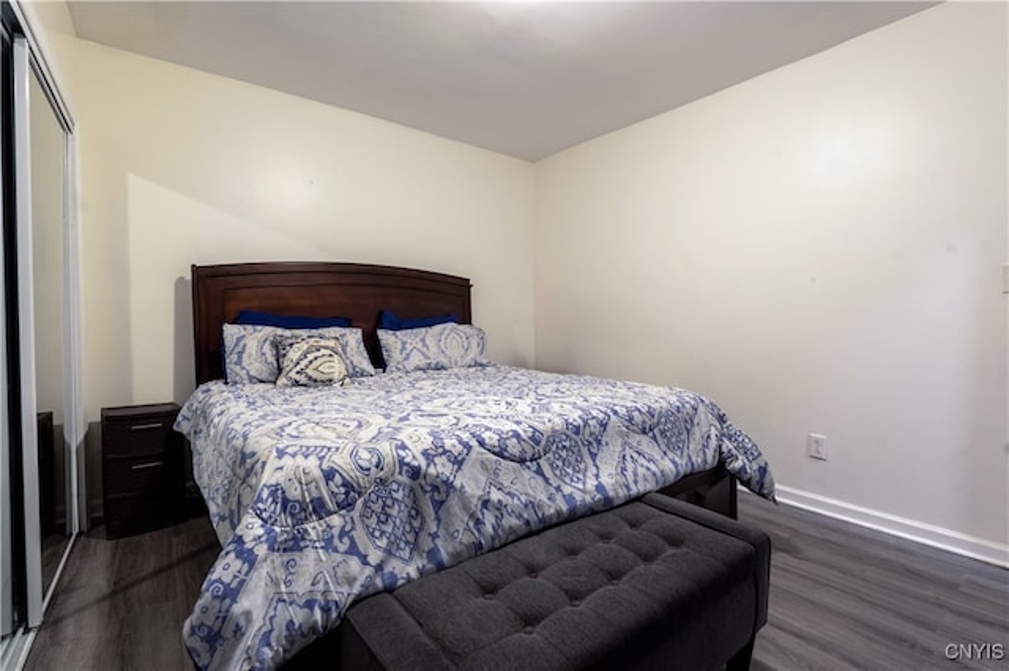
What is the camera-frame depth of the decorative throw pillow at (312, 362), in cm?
258.7
